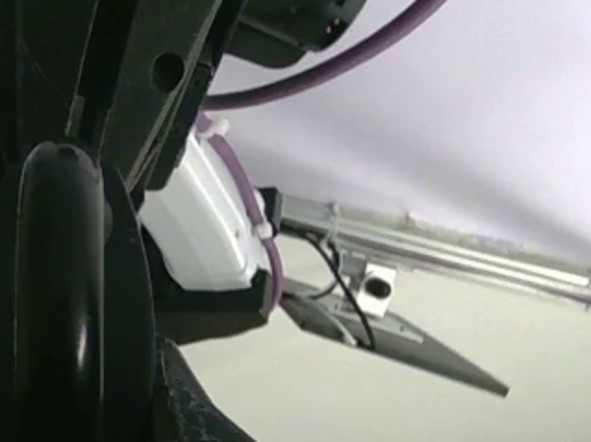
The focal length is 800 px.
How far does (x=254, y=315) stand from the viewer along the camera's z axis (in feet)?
1.631

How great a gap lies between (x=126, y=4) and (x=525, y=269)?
2.609ft

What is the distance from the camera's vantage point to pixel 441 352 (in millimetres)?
866

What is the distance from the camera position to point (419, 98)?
785mm

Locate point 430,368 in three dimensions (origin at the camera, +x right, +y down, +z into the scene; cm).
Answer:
(12.3, 14.2, 80.3)

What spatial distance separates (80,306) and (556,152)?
0.787 m

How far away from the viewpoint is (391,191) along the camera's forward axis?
0.872 meters

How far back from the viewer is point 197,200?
0.435 m

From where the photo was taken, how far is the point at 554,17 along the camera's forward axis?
728 millimetres

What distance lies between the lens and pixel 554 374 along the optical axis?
4.247ft

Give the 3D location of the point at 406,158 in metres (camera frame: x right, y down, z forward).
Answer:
(0.104, -0.061, 0.838)

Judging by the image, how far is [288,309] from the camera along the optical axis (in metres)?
0.801

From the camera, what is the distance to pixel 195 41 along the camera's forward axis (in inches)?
7.68

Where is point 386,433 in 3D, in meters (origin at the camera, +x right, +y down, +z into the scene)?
(0.149, 0.367, 1.429)

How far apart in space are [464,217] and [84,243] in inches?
32.31

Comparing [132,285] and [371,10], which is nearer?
[132,285]

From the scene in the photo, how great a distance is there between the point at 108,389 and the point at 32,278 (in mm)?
21

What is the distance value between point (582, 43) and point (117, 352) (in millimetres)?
704

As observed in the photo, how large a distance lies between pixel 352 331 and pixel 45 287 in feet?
2.215
